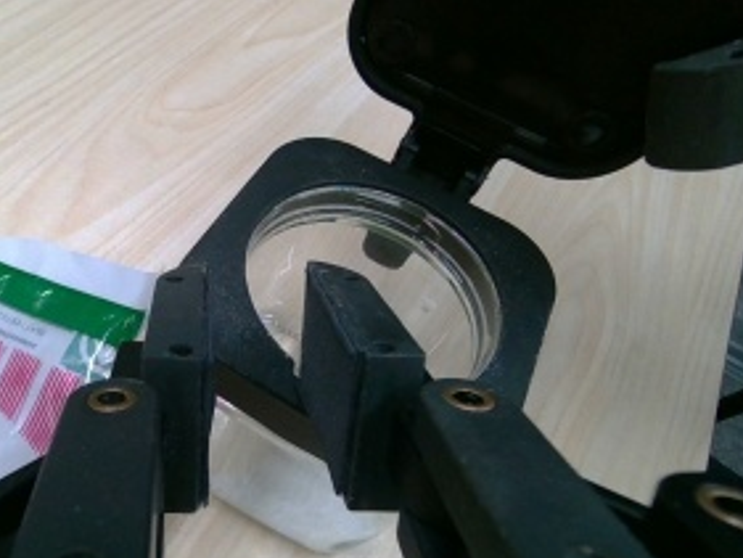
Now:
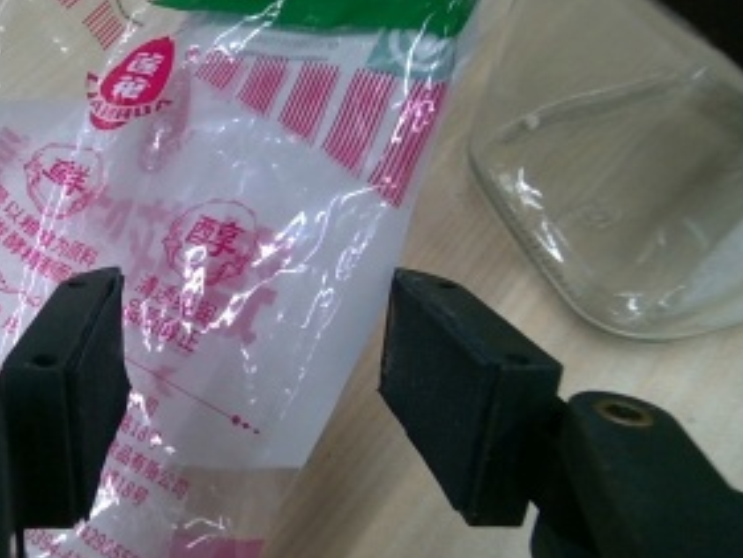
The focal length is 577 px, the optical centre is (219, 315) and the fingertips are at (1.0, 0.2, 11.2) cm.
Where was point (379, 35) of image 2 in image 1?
[73, 336]
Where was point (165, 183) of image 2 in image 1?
out of view
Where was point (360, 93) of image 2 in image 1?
[53, 388]
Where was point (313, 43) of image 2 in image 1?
[26, 324]
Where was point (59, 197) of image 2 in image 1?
out of view
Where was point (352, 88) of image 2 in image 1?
[48, 381]
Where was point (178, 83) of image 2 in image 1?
out of view
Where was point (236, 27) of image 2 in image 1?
out of view
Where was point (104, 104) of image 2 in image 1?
out of view
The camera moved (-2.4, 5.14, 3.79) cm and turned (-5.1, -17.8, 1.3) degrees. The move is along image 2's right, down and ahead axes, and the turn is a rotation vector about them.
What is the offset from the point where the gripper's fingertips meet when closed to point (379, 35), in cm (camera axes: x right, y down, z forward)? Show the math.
Match in image 1: (73, 336)
Lens distortion: small
Without the rotation = (73, 336) rotated by (5.1, 17.8, -1.3) degrees = (255, 286)
Shift in y = 286 − 35 = 251 px
Pixels from centre = 286 − 315 = -29 px
Depth = (focal length × move down − pixels from centre × move ahead) / shift = (577 × 5.14 − (-29) × 3.79) / 251 = (2965.78 − (-109.91)) / 251 = 3075.69 / 251 = 12.3 cm
Right of the camera = (x − centre x) × depth / focal length = (379 − 219) × 12.3 / 577 = 3.4 cm
Down from the camera = (y − centre y) × depth / focal length = (35 − 315) × 12.3 / 577 = -6.0 cm
From the fingertips = (right, down, depth) − fingertips = (3.4, -6.0, 12.3) − (1.0, 0.2, 11.2) = (2.4, -6.2, 1.1) cm
Would the fingertips close on that exact spot? no
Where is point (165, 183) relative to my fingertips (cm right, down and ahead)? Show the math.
Match in image 1: out of view, so can't triangulate
Depth by eye ≈ 12.8 cm
Right of the camera = (x − centre x) × depth / focal length = (165 − 219) × 12.8 / 577 = -1.2 cm
Down from the camera = (y − centre y) × depth / focal length = (183 − 315) × 12.8 / 577 = -2.9 cm
From the fingertips = (right, down, depth) − fingertips = (-1.2, -2.9, 12.8) − (1.0, 0.2, 11.2) = (-2.2, -3.1, 1.6) cm
Would the fingertips close on that exact spot? no
